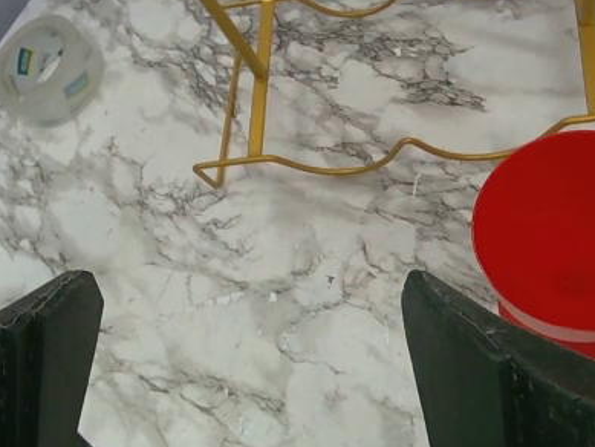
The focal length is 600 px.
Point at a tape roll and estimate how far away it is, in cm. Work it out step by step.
Location: (46, 74)
Edges: (11, 111), (83, 34)
Size in pixels = sqrt((83 - 11)^2 + (111 - 34)^2) = 105 px
Real size: about 10.8 cm
Distance from the camera = focal length * real size / size in pixels = 600 * 10.8 / 105 = 61.7 cm
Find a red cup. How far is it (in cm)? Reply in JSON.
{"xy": [591, 225], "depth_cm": 28.0}
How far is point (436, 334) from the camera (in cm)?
11.9
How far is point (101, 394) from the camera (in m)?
0.485
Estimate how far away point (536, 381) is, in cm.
7.8
